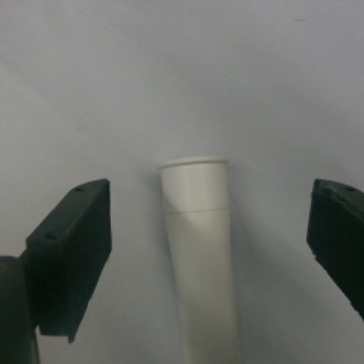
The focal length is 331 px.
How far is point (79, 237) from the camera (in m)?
0.07
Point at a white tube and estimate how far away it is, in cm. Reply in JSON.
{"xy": [200, 251], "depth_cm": 11.2}
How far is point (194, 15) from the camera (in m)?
0.14
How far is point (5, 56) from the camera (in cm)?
14.2
